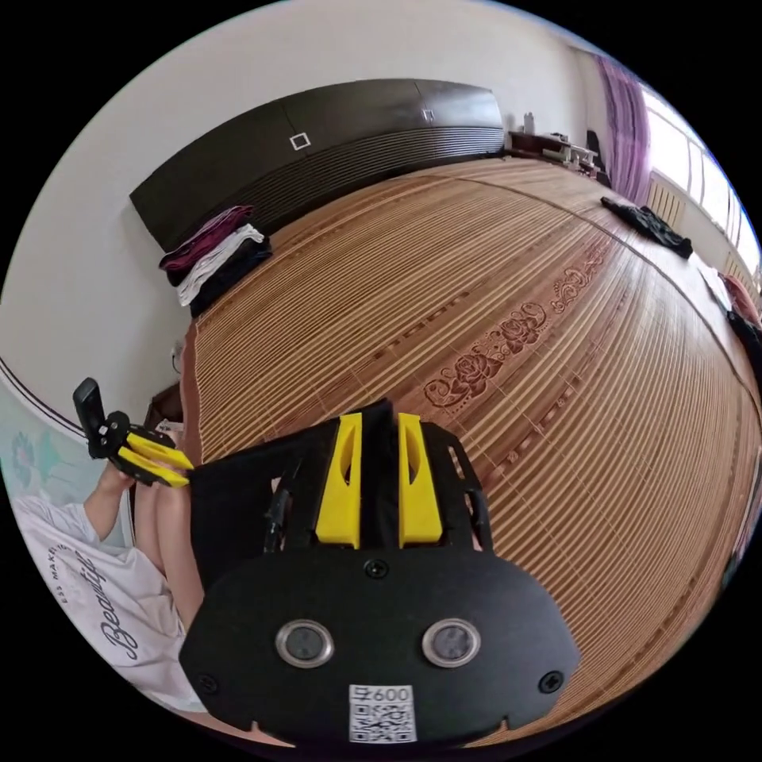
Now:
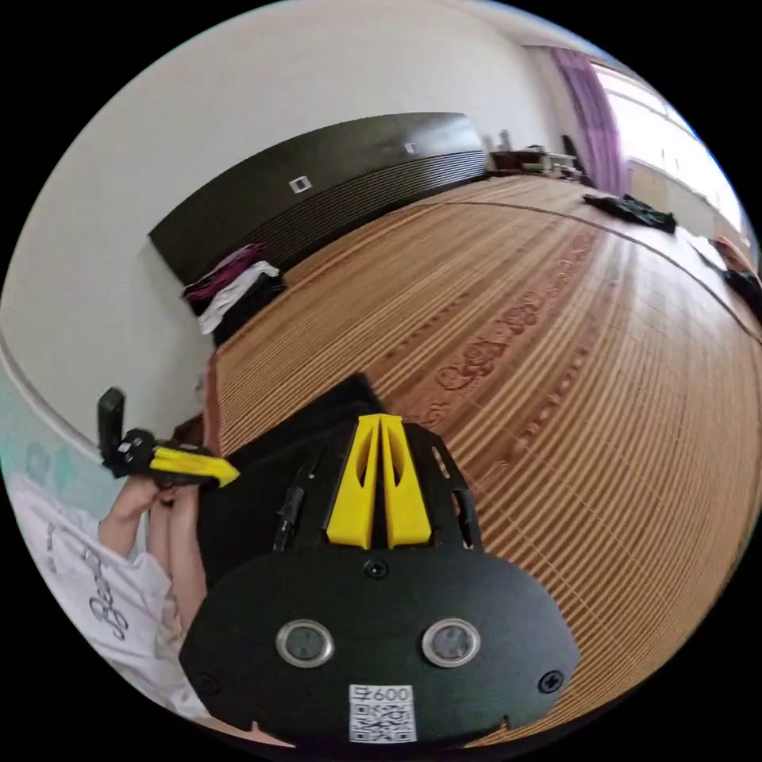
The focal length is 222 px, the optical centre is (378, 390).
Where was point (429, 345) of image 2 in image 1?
[421, 351]
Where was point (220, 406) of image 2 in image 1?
[198, 392]
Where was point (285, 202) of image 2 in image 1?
[280, 159]
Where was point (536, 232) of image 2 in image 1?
[548, 230]
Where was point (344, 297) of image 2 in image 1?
[334, 275]
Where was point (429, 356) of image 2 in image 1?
[420, 364]
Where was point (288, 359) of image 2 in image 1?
[271, 343]
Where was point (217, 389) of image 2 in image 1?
[194, 370]
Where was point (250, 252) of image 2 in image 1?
[236, 214]
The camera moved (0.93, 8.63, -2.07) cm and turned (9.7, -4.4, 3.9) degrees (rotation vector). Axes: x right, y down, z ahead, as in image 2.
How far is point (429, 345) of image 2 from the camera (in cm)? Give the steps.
In image 1: (421, 351)
Lens distortion: small
Without the rotation = (421, 351) rotated by (-9.7, 4.4, -3.9) degrees = (437, 385)
Shift in y = 385 − 345 = 40 px
Pixels from centre = 385 − 390 = -5 px
Depth = (focal length × move down − pixels from centre × move ahead) / shift = (222 × 8.63 − (-5) × (-2.07)) / 40 = (1915.86 − 10.35) / 40 = 1905.51 / 40 = 47.6 cm
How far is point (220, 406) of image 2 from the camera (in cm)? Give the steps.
In image 1: (198, 392)
Lens distortion: too large to triangulate
Depth ≈ 66.7 cm
